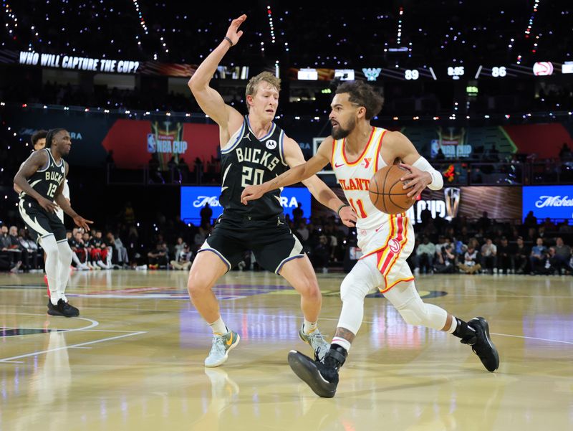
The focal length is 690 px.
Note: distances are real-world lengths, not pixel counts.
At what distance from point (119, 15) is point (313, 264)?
19279 millimetres

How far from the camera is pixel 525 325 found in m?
7.38

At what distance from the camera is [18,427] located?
3.14 meters

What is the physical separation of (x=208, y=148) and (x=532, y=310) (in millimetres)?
26042

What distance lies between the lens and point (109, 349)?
220 inches

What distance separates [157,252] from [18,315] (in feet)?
50.8

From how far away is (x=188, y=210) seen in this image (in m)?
30.1

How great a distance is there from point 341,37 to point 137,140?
504 inches

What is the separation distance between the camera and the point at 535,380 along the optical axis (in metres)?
4.39

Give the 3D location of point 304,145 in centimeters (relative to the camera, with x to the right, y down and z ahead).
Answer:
(90, -348, 3431)

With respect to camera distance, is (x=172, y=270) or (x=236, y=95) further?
(x=236, y=95)

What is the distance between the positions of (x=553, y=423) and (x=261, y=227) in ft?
8.36

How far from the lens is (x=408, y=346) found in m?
5.86

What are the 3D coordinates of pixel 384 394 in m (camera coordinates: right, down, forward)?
(0.57, 1.02, 3.98)

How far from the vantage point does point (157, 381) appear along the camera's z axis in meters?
4.32

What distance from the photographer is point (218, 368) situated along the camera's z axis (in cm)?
481

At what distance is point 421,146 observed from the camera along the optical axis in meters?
33.8

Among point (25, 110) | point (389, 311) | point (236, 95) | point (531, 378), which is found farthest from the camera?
point (236, 95)

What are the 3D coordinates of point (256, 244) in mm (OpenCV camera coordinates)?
(-222, 214, 5176)

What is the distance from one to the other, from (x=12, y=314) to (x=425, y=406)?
6077 mm

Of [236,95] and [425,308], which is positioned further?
[236,95]

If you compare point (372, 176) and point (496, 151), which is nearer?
point (372, 176)

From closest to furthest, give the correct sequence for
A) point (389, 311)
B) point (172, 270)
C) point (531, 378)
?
point (531, 378) → point (389, 311) → point (172, 270)
